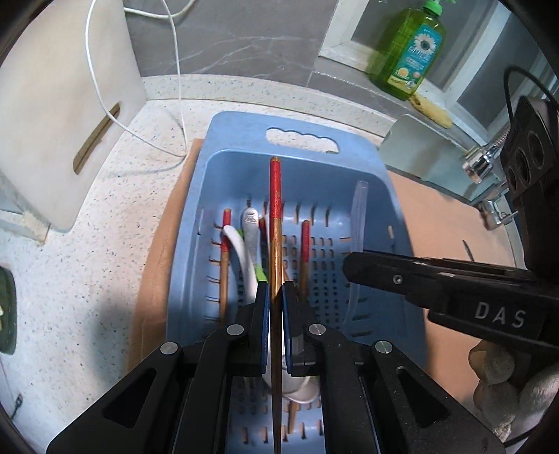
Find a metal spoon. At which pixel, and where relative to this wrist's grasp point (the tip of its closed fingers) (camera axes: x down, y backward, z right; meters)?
(251,231), offset (-0.036, -0.078, -0.024)

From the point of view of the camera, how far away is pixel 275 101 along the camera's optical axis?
32.3 cm

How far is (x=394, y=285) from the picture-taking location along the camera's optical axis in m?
0.081

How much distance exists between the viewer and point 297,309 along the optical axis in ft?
0.309

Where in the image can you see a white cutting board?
(66, 105)

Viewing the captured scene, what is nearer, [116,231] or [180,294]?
[180,294]

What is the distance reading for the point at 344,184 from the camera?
20.4 centimetres

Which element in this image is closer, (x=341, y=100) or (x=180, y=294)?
(x=180, y=294)

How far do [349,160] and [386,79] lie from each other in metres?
0.274

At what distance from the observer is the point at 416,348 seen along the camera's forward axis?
0.404 ft

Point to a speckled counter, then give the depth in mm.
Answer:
(105,227), 187 mm

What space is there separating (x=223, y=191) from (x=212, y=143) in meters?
0.049

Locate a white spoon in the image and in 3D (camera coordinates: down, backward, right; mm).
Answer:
[238,251], at (18, -190, -34)

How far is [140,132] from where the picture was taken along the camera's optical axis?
0.256m

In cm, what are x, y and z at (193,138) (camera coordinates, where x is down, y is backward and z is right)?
(-13.2, -26.7, -11.6)

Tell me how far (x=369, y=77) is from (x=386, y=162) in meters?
0.200

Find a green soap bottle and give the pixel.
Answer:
(409, 52)

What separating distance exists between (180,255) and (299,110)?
0.334 m

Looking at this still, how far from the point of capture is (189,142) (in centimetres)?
26.2

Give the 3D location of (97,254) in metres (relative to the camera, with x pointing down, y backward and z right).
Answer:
(0.025, -0.173, -0.193)

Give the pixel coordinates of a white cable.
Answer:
(177,60)

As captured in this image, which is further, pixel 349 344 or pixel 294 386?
pixel 294 386

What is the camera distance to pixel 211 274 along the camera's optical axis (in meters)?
0.182
